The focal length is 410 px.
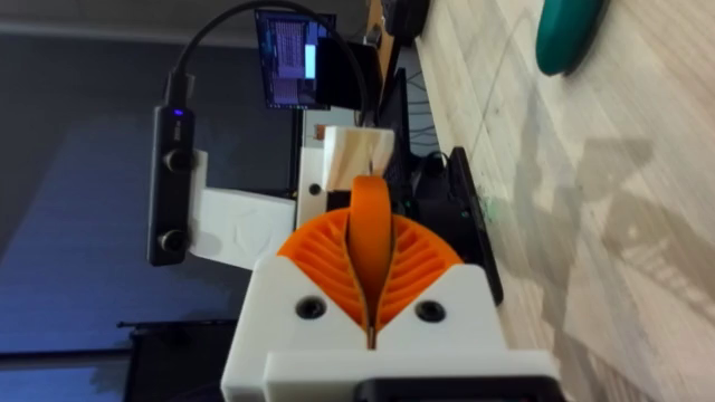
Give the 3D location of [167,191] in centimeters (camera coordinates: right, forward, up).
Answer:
(-12.0, 25.2, 0.2)

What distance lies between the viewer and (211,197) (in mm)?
270

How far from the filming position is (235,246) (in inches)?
10.88

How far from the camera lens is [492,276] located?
410 millimetres

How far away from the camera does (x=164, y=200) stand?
25.2 centimetres

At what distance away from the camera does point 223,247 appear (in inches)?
10.85

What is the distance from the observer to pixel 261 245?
27.9cm

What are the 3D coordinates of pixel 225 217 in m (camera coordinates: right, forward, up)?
(-0.092, 0.273, -0.015)

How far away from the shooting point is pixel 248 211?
27.5 centimetres

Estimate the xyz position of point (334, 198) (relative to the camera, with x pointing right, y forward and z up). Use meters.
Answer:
(-0.016, 0.234, -0.002)

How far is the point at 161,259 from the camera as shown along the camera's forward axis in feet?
0.85

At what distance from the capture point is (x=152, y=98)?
2.02 m
